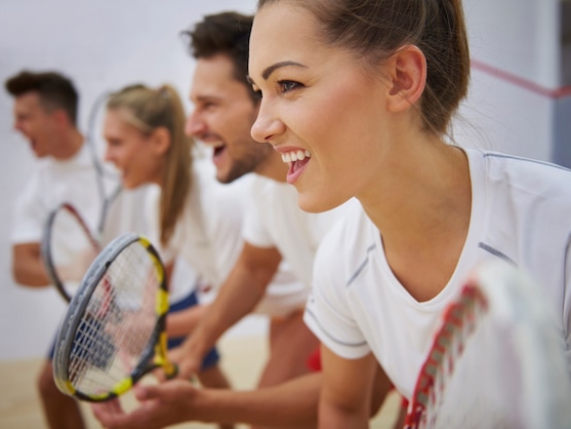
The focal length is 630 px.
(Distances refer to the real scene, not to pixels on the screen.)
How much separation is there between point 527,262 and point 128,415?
0.67 meters

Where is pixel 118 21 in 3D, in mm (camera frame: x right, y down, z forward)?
(-805, -931, 3014)

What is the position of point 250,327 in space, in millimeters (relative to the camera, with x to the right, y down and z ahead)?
(-178, 578, 3198)

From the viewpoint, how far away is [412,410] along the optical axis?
600 mm

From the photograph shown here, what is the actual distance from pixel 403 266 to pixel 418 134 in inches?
6.3

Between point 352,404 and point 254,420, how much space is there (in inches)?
9.5

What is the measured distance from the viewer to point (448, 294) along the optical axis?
704 millimetres

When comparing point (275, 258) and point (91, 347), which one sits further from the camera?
point (275, 258)

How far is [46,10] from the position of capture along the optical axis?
293 cm

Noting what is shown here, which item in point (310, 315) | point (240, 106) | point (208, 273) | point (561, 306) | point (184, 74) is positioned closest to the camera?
point (561, 306)

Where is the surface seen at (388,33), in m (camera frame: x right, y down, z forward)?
(0.11, -0.20, 0.69)

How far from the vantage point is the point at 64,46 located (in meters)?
2.95

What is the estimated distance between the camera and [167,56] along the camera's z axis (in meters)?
3.05

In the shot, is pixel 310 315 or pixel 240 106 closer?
pixel 310 315

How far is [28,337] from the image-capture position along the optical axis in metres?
2.91

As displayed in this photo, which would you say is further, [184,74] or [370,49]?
[184,74]

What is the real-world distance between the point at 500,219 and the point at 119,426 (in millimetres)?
690

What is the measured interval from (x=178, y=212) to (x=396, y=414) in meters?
0.97

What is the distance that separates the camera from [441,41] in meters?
0.72

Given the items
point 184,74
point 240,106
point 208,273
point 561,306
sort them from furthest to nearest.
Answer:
point 184,74
point 208,273
point 240,106
point 561,306

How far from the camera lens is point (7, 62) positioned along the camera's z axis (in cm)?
287

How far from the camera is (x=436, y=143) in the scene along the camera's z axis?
0.74 m

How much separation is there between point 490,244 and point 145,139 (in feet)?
4.26
